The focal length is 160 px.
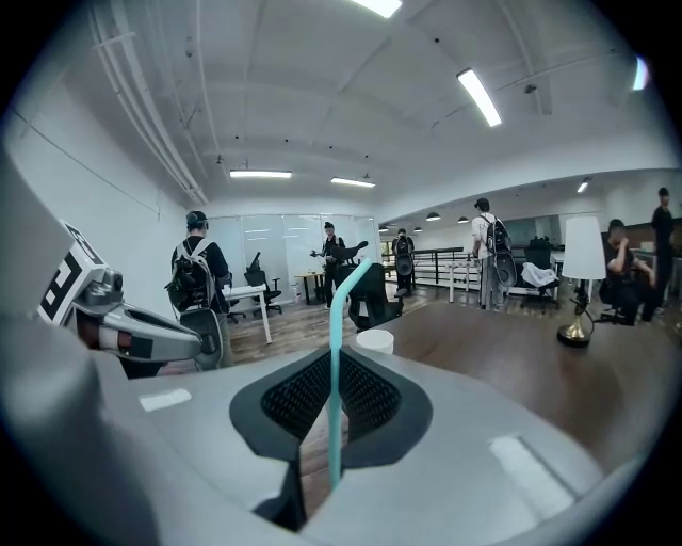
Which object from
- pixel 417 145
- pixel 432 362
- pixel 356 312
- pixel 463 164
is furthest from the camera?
pixel 417 145

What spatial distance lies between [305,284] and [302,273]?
38.3cm

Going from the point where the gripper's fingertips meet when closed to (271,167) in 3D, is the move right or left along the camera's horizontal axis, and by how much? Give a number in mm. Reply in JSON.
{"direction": "left", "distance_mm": 1654}

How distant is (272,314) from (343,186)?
4.062 metres

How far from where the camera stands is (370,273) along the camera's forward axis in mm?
1351

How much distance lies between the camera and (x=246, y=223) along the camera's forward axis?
3530mm

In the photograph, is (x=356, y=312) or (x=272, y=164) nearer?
(x=356, y=312)

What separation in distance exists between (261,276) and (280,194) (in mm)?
2183

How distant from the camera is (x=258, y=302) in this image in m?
3.338

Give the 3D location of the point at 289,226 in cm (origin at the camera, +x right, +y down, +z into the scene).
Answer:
(-130.5, -110.5, 398.9)

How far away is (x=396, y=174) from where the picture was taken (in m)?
4.089

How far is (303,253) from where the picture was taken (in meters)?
4.127

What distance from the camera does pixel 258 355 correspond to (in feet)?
5.189

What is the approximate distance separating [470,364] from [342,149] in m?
4.292

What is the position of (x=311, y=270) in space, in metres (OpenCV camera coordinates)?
(-0.743, 0.026, 4.205)

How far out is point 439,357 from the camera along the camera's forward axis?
376 millimetres

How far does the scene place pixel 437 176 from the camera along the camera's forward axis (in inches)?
120.21

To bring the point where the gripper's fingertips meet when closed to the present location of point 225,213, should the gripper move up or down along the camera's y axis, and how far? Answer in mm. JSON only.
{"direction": "up", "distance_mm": 1389}

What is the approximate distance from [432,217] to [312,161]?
3.828m

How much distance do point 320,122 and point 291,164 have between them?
4.305 ft

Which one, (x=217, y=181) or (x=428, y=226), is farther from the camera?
(x=428, y=226)

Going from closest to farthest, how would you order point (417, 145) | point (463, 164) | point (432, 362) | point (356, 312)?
point (432, 362)
point (356, 312)
point (463, 164)
point (417, 145)

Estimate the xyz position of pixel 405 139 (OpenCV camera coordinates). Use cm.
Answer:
(146.3, -290.4, 287.3)

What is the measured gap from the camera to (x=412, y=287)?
3.892 m

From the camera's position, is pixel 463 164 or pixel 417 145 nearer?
pixel 463 164

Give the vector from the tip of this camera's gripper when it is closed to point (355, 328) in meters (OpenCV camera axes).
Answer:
(0.223, 0.777, 2.052)

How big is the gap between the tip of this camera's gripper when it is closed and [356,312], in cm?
150.2
